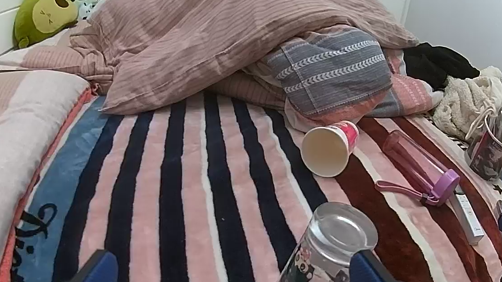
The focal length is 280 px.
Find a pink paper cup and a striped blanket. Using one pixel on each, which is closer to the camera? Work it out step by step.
Pink paper cup: at (330, 147), depth ≈ 41.5 cm
Striped blanket: at (190, 227), depth ≈ 34.2 cm
Depths: 34.2 < 41.5
Answer: striped blanket
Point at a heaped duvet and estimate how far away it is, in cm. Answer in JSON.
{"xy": [235, 37], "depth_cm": 54.4}
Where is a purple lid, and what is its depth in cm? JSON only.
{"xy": [445, 187], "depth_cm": 37.0}
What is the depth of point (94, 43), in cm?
66.5
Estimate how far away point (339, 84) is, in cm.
49.8
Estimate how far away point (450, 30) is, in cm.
182.6
